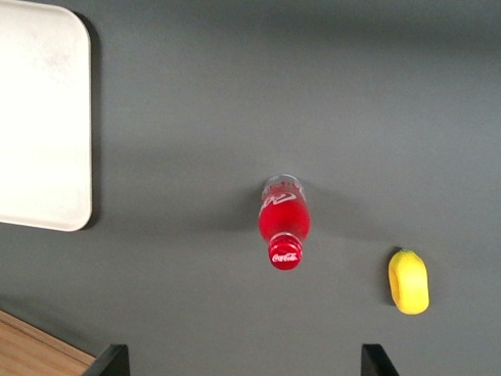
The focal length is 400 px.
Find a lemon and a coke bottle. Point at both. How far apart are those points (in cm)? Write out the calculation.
Lemon: pixel (407, 270), depth ≈ 47.8 cm
Coke bottle: pixel (284, 221), depth ≈ 36.2 cm
Offset in the image plane ≈ 16.6 cm
Depth offset = 47.8 - 36.2 = 11.6 cm
Distance = √(offset in the image plane² + depth offset²) = √(16.6² + 11.6²) = 20.3 cm
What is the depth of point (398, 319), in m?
0.544
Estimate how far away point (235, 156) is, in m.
0.477
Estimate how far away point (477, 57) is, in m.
0.434
